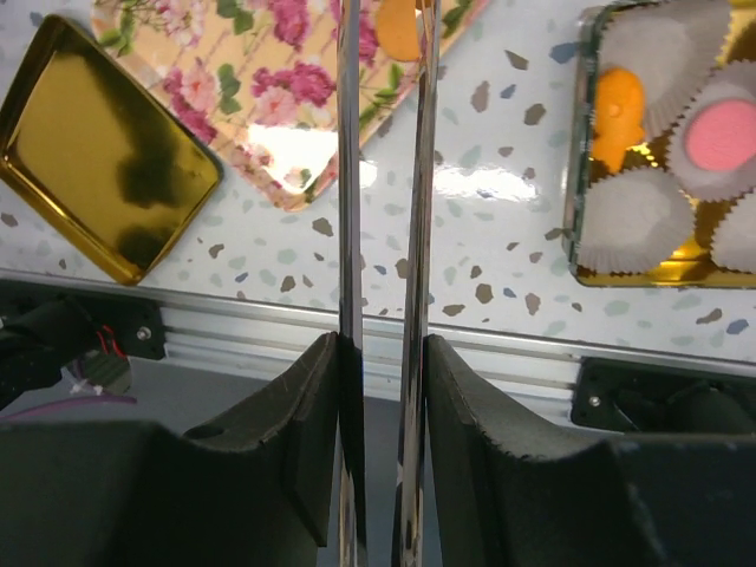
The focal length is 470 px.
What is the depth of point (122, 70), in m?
0.355
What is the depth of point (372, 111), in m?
0.341
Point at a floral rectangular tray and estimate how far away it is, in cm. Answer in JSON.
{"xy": [242, 70], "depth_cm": 34.7}
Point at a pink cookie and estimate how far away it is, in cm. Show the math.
Pixel: (721, 136)
Edges: (720, 103), (720, 171)
Apparent span = 171 - 103 = 68 px
Physical span ≈ 4.3 cm
Distance from the camera = focal length · physical span / apparent span = 470 · 4.3 / 68 = 29.7 cm
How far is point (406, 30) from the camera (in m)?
0.307
